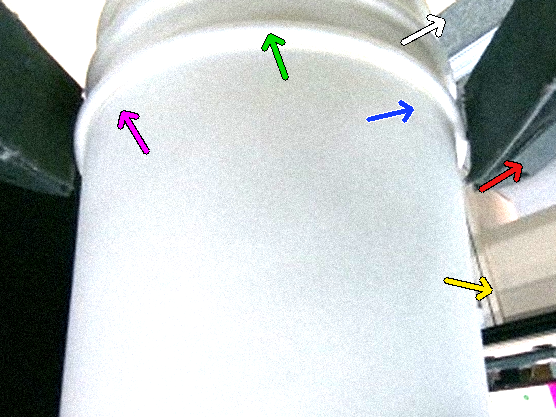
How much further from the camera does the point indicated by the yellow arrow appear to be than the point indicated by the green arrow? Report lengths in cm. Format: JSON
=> {"answer_cm": 149}
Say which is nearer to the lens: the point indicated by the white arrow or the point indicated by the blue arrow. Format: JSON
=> {"answer": "point indicated by the blue arrow"}
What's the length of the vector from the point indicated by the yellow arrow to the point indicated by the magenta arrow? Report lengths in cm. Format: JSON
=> {"answer_cm": 171}
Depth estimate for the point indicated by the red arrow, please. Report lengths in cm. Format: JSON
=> {"answer_cm": 8}
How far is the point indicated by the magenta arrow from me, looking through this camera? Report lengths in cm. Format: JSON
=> {"answer_cm": 7}
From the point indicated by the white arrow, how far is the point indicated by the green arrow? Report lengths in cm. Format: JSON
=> {"answer_cm": 135}
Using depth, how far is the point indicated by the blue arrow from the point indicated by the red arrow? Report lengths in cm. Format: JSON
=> {"answer_cm": 3}
